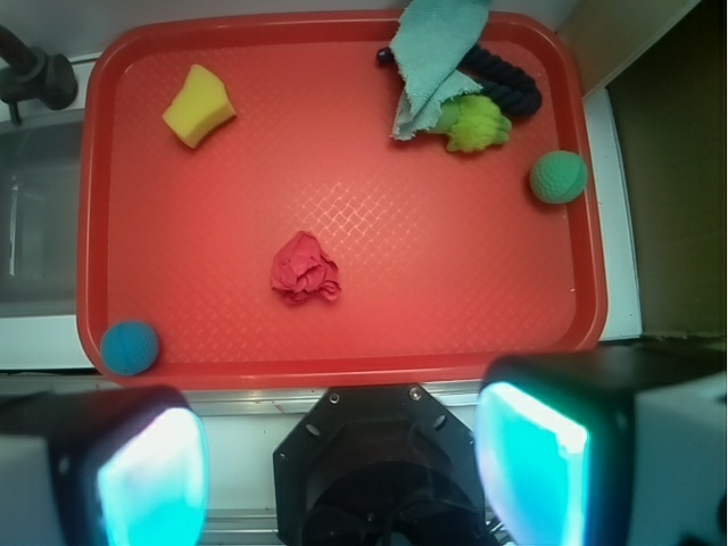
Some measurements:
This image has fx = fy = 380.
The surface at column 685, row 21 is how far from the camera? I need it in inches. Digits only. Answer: 8.8
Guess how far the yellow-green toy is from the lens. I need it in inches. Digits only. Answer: 10.9
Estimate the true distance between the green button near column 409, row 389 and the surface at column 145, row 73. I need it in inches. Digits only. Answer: not in frame
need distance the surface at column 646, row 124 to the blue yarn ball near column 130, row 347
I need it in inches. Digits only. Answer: 17.0
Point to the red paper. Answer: column 303, row 269
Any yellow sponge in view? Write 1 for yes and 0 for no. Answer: 1
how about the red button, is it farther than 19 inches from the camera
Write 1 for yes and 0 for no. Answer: no red button in view
